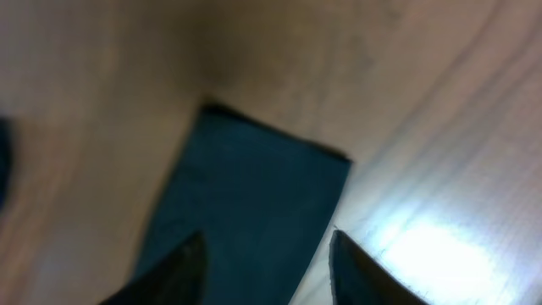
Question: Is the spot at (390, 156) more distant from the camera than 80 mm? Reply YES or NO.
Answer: YES

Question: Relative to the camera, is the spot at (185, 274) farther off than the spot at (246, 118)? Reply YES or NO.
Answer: NO

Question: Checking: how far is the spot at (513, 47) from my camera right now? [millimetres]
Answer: 182 mm

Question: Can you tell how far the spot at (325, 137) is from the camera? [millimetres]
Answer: 208 mm

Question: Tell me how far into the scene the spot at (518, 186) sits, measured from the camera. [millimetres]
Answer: 192 mm

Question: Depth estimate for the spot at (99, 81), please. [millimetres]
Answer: 230 mm

